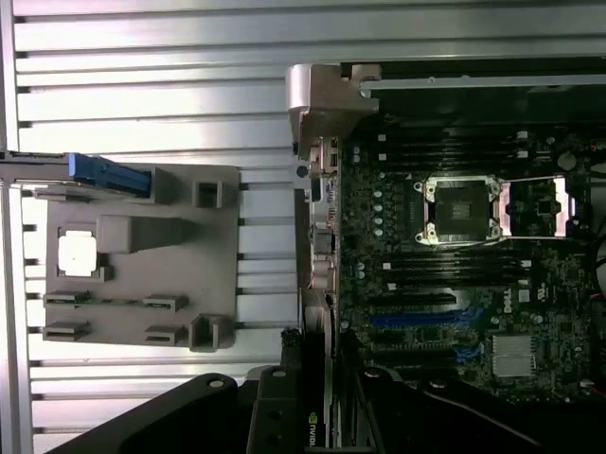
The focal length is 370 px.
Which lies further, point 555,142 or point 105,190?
point 555,142

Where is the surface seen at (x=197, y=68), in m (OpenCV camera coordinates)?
(-0.120, -0.187, 0.424)

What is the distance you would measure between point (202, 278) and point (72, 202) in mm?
169

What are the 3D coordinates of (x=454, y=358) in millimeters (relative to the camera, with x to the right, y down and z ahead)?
(167, 140, 405)

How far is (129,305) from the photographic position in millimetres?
407

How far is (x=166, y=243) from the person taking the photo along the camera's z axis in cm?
37.3

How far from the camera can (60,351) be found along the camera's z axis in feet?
1.42

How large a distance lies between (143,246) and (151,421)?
0.829 feet

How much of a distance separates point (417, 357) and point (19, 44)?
578mm

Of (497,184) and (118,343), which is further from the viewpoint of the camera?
(118,343)

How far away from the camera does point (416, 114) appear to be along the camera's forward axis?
353 millimetres

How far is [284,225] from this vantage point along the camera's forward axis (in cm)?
42.6

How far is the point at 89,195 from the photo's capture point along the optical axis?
0.39 metres

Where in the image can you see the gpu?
(313,427)

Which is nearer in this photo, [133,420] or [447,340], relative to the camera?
[133,420]

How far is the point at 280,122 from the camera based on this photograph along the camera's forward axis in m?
0.42

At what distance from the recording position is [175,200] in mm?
421

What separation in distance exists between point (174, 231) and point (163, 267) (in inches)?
2.11
